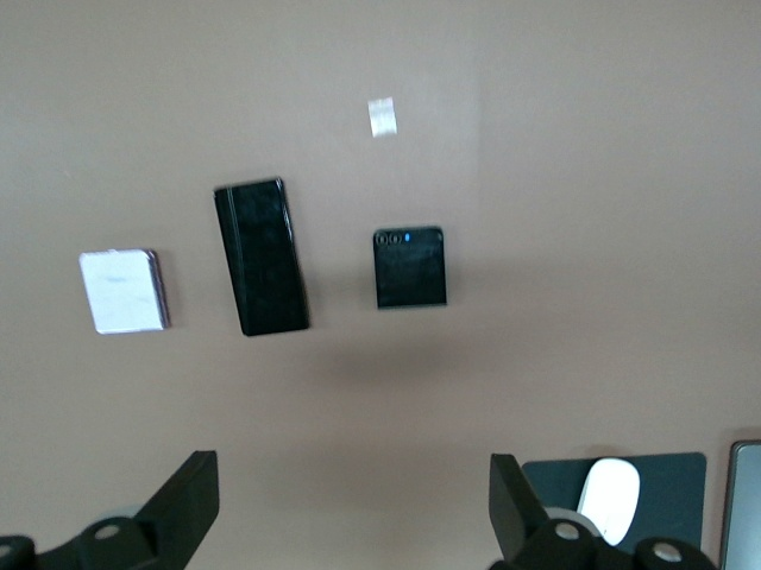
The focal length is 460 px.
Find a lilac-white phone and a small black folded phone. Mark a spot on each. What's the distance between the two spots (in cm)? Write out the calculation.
Lilac-white phone: pixel (120, 290), depth ≈ 48.0 cm
Small black folded phone: pixel (409, 265), depth ≈ 46.9 cm
Offset in the image plane ≈ 30.3 cm
Depth offset = 48.0 - 46.9 = 1.1 cm
Total distance = √(offset in the image plane² + depth offset²) = √(30.3² + 1.1²) = 30.3 cm
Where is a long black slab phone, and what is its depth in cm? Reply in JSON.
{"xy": [260, 255], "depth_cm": 47.4}
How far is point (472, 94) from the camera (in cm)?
43.6
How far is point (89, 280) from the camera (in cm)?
47.9
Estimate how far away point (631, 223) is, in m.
0.459
